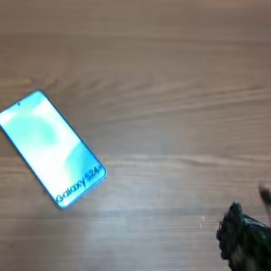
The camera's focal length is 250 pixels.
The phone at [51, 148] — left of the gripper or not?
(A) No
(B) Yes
B
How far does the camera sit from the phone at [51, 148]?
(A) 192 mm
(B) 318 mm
B
